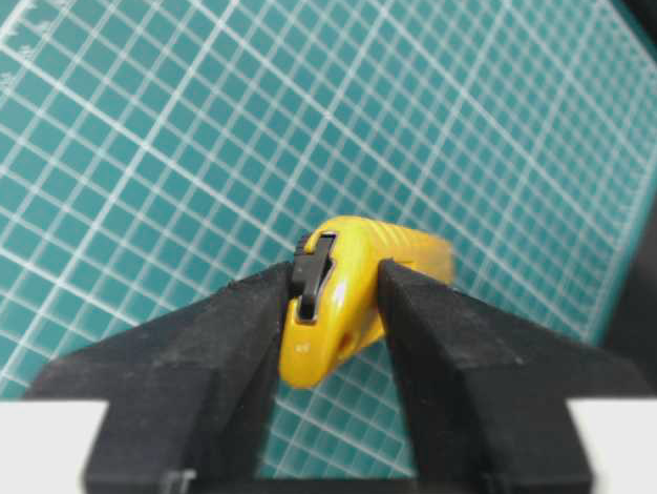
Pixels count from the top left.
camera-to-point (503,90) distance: 11.5 in
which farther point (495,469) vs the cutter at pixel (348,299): The cutter at pixel (348,299)
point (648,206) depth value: 13.9 in
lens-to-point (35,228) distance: 7.7 in
